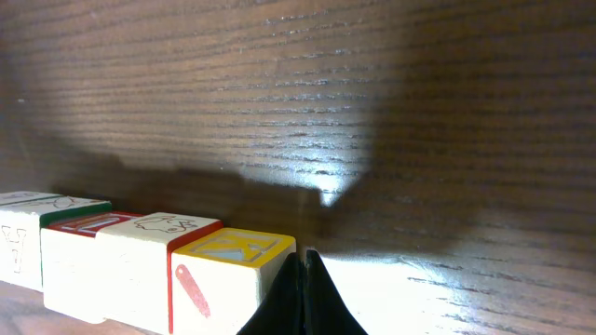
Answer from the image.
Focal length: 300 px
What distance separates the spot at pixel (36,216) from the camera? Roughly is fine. 0.11 m
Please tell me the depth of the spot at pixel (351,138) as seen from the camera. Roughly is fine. 0.09 m
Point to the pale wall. I don't see a pale wall.
